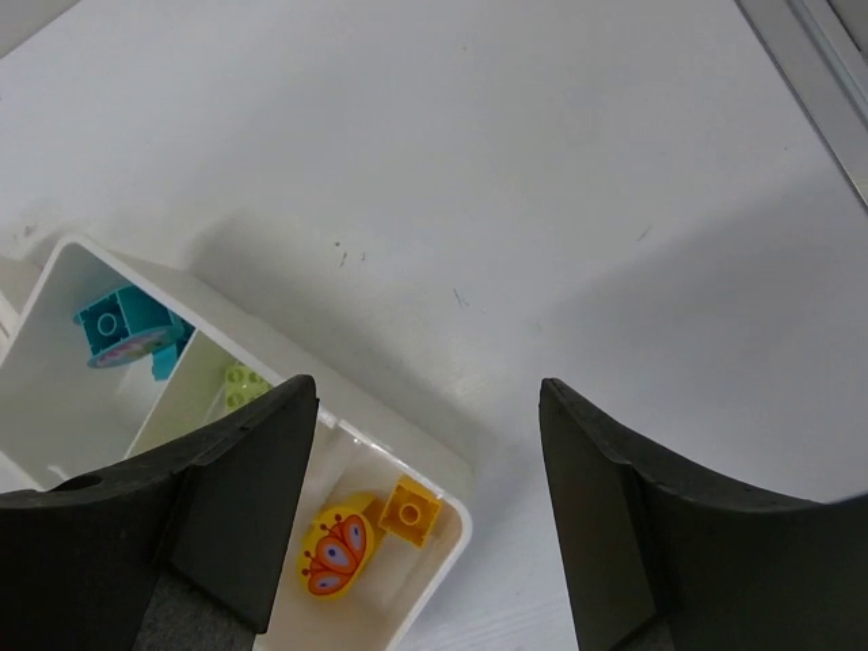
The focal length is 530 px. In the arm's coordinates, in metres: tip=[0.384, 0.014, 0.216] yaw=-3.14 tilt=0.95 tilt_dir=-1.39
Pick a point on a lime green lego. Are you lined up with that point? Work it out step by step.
Lime green lego: pixel (242, 387)
Going straight down, the gripper lands at: (513, 370)
Offset right in the picture ≈ -0.177 m
Offset up in the picture ≈ -0.013 m
Picture right, in the arm's axes = (cos(yaw), sin(yaw)) = (cos(-3.14), sin(-3.14)) = (-1.000, -0.002)
Picture up, in the arm's axes = (-sin(yaw), cos(yaw)) = (0.002, -1.000)
Move = offset right × picture right + offset up × picture up = -0.177 × (-1.000, -0.002) + (-0.013) × (0.002, -1.000) = (0.177, 0.013) m
Goal = tip + move = (0.384, 0.014) + (0.177, 0.013) = (0.561, 0.027) m
Length of the move = √(0.177² + 0.013²) = 0.177 m
Lined up (within 0.02 m)? 0.177 ≥ 0.02, so no
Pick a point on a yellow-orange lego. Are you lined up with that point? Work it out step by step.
Yellow-orange lego: pixel (411, 511)
Going straight down, the gripper lands at: (513, 370)
Offset right in the picture ≈ -0.062 m
Offset up in the picture ≈ -0.089 m
Picture right, in the arm's axes = (cos(yaw), sin(yaw)) = (cos(-3.14), sin(-3.14)) = (-1.000, -0.002)
Picture up, in the arm's axes = (-sin(yaw), cos(yaw)) = (0.002, -1.000)
Move = offset right × picture right + offset up × picture up = -0.062 × (-1.000, -0.002) + (-0.089) × (0.002, -1.000) = (0.062, 0.089) m
Goal = tip + move = (0.384, 0.014) + (0.062, 0.089) = (0.446, 0.103) m
Length of the move = √(0.062² + 0.089²) = 0.108 m
Lined up (within 0.02 m)? 0.108 ≥ 0.02, so no
